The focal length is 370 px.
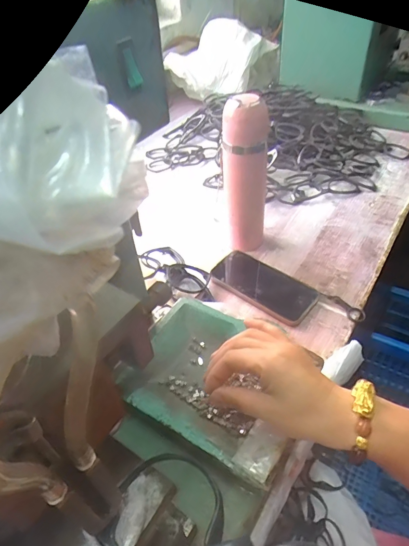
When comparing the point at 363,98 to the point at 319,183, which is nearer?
the point at 319,183

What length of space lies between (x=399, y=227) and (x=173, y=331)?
462 mm

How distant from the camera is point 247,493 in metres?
0.336

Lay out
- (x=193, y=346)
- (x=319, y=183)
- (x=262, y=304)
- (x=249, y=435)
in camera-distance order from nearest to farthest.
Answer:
(x=249, y=435) → (x=193, y=346) → (x=262, y=304) → (x=319, y=183)

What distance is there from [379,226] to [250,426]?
46.5cm

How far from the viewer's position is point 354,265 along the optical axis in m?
0.590

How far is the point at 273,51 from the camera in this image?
1.089 metres

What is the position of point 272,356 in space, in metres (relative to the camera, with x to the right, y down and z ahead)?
(0.056, 0.070, 0.309)

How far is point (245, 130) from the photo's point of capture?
0.488m

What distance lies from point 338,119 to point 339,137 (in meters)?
0.060

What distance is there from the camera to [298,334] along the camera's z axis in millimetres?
503

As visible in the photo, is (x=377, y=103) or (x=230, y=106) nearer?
(x=230, y=106)

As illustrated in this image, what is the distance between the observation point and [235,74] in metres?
0.986

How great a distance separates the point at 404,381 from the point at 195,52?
103.6 centimetres

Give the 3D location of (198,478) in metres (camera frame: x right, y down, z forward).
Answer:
(-0.006, 0.191, 0.345)

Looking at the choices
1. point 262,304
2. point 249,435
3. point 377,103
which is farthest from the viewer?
point 377,103

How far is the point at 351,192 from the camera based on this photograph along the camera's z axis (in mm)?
732

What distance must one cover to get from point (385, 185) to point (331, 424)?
604 millimetres

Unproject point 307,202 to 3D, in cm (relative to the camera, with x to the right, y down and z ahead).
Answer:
(19.8, -13.6, 71.3)

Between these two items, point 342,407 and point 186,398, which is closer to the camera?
point 342,407

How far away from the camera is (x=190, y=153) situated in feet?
2.894

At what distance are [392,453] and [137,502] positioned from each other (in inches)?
7.98

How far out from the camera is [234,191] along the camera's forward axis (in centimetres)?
56.3
